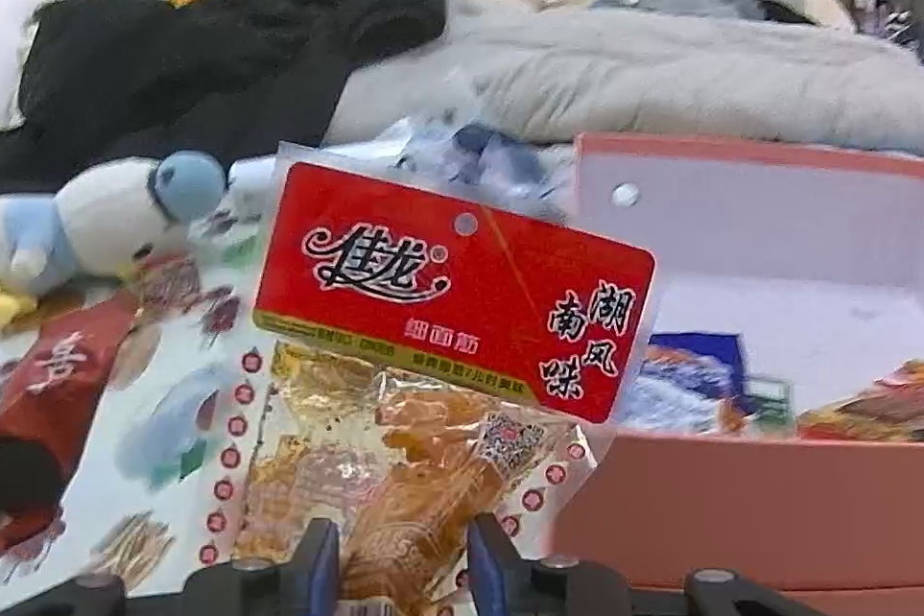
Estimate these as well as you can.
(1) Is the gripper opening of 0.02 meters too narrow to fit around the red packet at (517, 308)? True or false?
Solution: true
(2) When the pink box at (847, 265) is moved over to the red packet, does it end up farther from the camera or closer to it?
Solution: closer
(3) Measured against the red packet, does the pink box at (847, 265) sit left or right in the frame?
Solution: right
